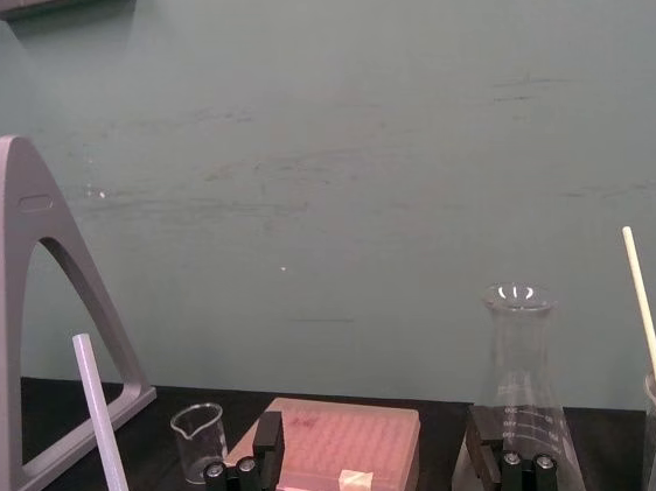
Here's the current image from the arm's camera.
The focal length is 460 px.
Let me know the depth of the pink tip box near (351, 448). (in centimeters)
Around 29.7 centimeters.
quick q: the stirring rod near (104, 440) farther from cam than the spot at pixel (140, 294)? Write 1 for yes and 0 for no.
0
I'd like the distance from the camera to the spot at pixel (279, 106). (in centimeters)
I'd estimate 68.0 centimeters.
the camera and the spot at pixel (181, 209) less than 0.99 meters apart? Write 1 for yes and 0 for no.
1
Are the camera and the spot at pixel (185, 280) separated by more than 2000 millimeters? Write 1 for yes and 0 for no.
0
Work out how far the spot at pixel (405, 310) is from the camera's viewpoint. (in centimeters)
The spot at pixel (405, 310) sits about 69.5 centimeters away.
